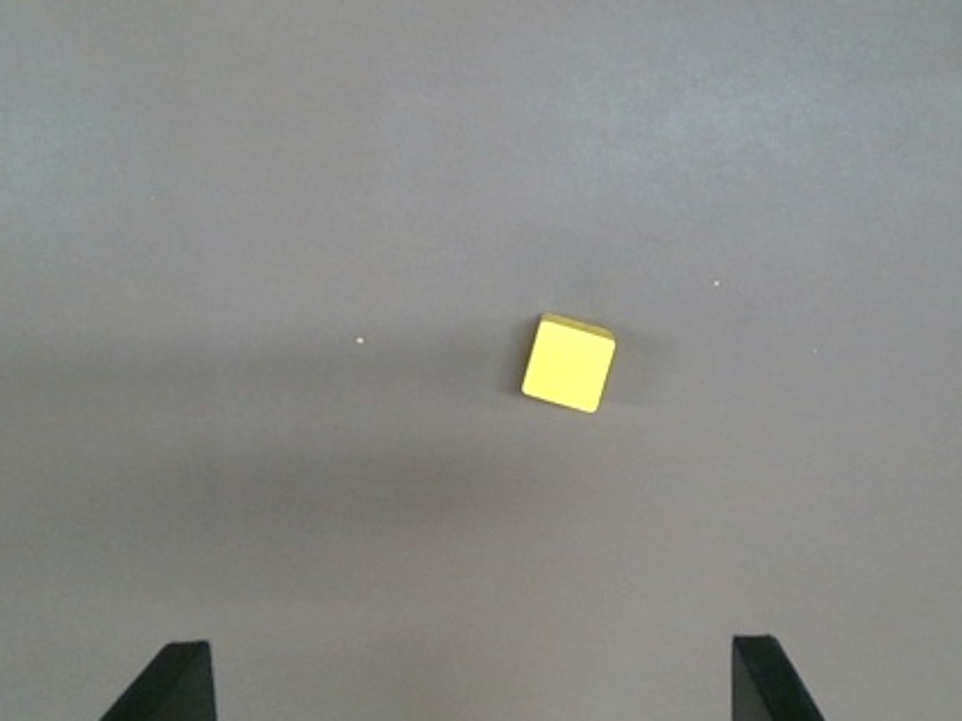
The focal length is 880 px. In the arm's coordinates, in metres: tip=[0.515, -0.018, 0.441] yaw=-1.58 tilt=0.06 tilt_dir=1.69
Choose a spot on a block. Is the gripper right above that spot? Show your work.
Block: pixel (570, 366)
Going straight down, the gripper lands at: (547, 351)
Gap right in the picture ≈ 0.015 m
Gap up in the picture ≈ -0.009 m
Picture right, in the arm's axes = (cos(yaw), sin(yaw)) = (cos(-1.58), sin(-1.58)) = (-0.009, -1.000)
Picture up, in the arm's axes = (-sin(yaw), cos(yaw)) = (1.000, -0.009)
Move = gap right × picture right + gap up × picture up = 0.015 × (-0.009, -1.000) + (-0.009) × (1.000, -0.009) = (-0.009, -0.015) m
Target = tip + move = (0.515, -0.018) + (-0.009, -0.015) = (0.506, -0.033) m
Length of the move = √((-0.009)² + (-0.015)²) = 0.017 m
Lined up (within 0.02 m)? 0.017 < 0.02, so yes
